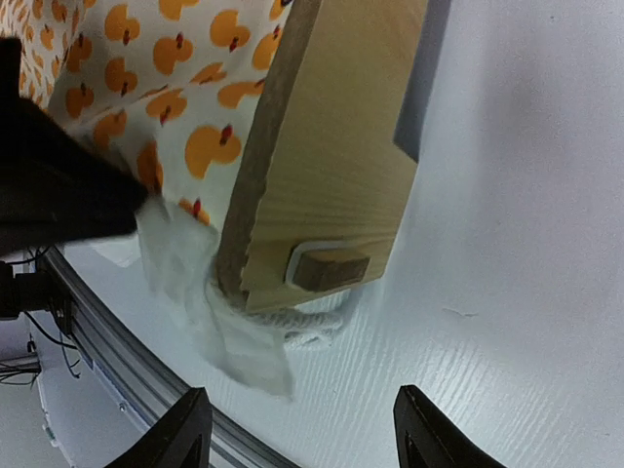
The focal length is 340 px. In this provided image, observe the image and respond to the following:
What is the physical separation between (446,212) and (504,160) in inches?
1.54

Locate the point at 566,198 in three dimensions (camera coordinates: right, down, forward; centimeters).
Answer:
(12.1, -1.7, 12.2)

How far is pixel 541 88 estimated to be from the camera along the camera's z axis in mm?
125

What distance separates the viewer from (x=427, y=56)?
0.156m

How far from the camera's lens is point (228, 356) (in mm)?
95

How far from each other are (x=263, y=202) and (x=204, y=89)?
0.158 feet

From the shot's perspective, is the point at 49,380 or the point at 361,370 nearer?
the point at 361,370

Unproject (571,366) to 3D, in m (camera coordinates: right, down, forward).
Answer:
(0.128, 0.063, 0.117)

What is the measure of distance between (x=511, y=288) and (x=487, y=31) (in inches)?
5.23

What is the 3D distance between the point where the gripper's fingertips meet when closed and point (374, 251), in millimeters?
74

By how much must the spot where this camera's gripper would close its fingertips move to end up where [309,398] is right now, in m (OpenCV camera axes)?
(0.004, 0.052, 0.103)

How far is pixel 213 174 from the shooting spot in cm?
8.8

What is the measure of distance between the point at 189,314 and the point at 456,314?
0.124m

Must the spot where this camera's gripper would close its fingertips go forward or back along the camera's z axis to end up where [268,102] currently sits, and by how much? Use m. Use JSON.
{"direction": "back", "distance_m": 0.022}

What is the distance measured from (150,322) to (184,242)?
24.6 cm

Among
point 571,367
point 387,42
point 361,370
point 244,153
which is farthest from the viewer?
point 361,370

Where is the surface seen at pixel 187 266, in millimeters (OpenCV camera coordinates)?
(-33, 9, 90)

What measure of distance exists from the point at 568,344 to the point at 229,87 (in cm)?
17.9

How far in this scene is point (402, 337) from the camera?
0.166m

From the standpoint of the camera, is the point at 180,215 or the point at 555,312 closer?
the point at 180,215

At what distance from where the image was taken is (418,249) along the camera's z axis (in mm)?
162

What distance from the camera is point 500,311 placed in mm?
139

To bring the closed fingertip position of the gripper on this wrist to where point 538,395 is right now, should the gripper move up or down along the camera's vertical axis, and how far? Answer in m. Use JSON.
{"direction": "down", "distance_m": 0.027}

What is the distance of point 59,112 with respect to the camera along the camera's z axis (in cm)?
11.2

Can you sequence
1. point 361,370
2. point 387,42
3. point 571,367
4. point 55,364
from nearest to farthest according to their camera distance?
point 387,42 → point 571,367 → point 361,370 → point 55,364

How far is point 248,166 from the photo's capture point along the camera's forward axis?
0.245 ft

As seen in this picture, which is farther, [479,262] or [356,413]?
[356,413]
